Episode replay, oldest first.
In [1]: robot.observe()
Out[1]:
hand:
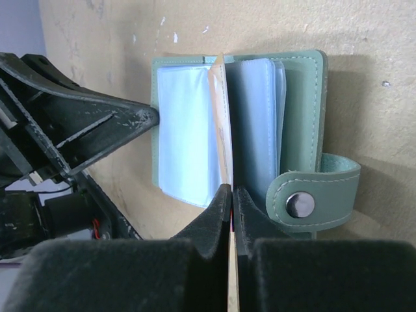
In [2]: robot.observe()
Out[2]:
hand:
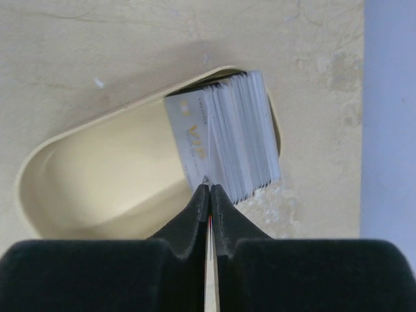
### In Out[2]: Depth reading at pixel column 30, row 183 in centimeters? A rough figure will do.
20 cm

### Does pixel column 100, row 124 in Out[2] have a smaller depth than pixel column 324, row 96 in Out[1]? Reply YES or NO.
NO

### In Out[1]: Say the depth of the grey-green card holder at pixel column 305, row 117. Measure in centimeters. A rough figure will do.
11 cm

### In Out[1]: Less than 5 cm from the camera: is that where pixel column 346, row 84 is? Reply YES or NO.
NO

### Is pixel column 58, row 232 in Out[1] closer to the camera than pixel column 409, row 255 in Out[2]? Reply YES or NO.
NO

